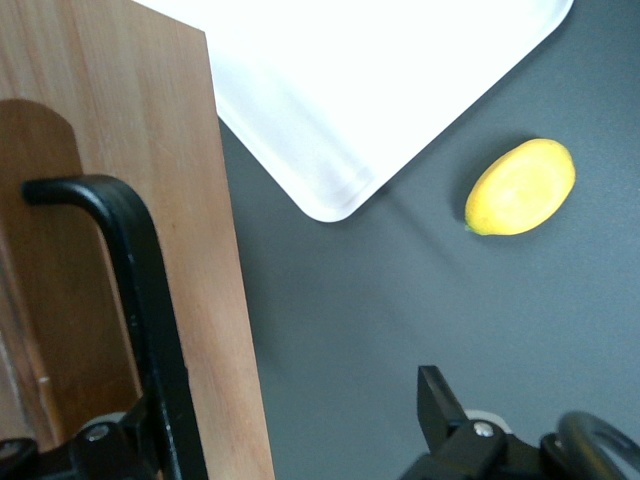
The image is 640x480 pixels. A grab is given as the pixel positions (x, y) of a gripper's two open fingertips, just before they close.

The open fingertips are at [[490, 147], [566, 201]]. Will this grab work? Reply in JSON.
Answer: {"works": true}

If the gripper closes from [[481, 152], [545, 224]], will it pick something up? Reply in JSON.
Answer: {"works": true}

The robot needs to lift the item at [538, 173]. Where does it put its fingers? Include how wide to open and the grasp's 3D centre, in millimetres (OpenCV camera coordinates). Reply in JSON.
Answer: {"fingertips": [[479, 154], [548, 223]], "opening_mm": 77, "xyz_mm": [149, -41, 302]}

